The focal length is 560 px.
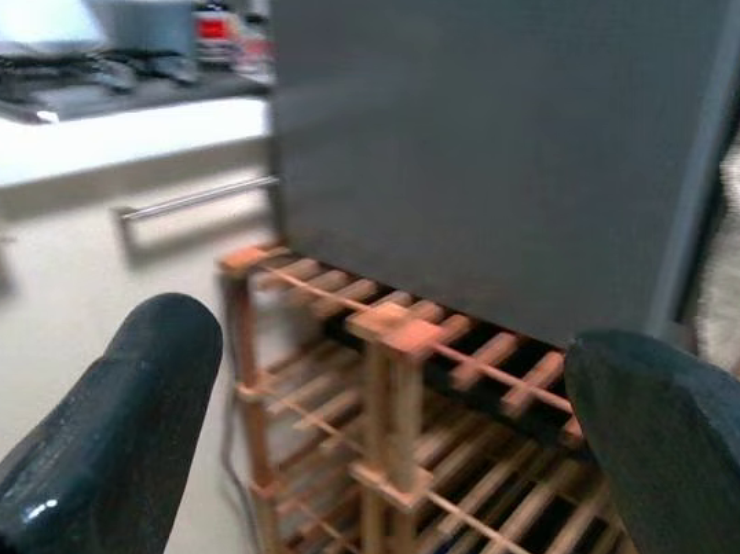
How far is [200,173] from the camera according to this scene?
566 mm

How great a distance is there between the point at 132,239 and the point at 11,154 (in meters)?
0.13

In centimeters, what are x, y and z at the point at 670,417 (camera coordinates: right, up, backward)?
(3.9, -1.8, -7.4)

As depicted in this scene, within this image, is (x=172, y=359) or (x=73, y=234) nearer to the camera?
(x=172, y=359)

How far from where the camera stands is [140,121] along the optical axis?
509 mm

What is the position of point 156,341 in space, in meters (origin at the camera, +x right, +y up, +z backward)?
(-0.030, -0.009, -0.079)

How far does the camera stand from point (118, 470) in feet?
0.20

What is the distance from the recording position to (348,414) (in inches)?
27.01

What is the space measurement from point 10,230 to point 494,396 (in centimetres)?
41.3

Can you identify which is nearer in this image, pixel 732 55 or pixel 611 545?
pixel 732 55

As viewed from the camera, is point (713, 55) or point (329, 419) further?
point (329, 419)

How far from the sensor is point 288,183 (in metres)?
0.62

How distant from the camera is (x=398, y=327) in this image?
1.634 feet

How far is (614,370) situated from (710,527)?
27mm

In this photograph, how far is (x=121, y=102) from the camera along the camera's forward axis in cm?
53.2

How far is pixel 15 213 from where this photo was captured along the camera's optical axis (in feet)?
1.47

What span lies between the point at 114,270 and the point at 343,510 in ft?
1.40

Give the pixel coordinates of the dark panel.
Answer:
[483, 129]

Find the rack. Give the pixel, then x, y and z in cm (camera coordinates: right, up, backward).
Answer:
(414, 432), at (4.3, -14.7, -52.6)
